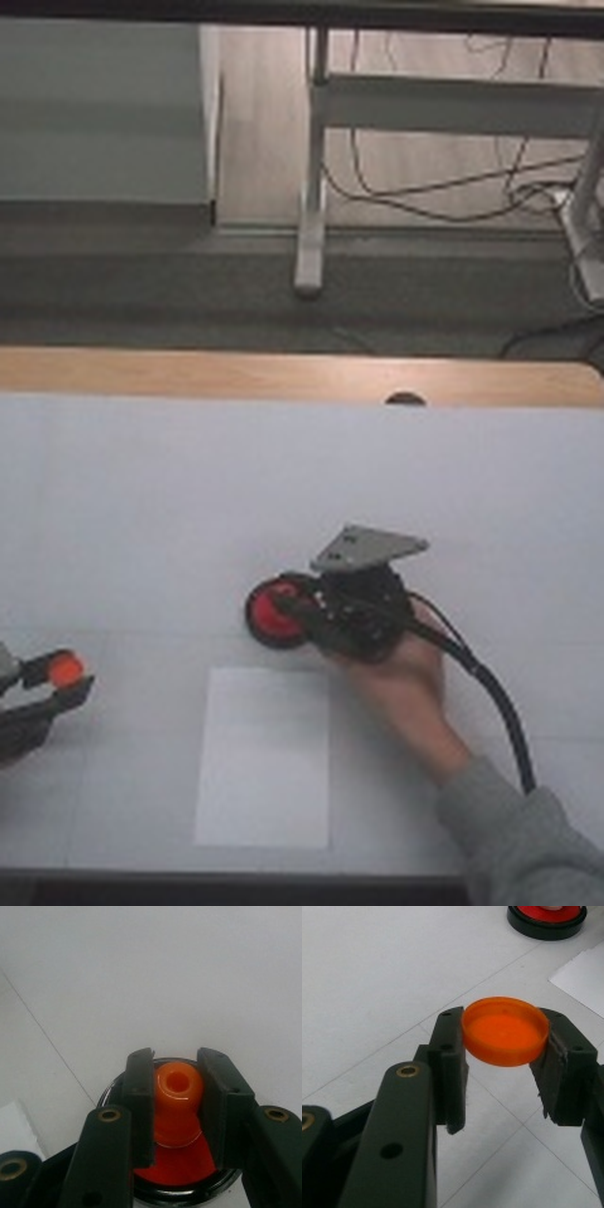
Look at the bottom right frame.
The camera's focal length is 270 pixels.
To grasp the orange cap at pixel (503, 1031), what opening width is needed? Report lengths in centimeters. 3.1 centimeters
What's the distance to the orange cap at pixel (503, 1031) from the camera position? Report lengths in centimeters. 10.1 centimeters
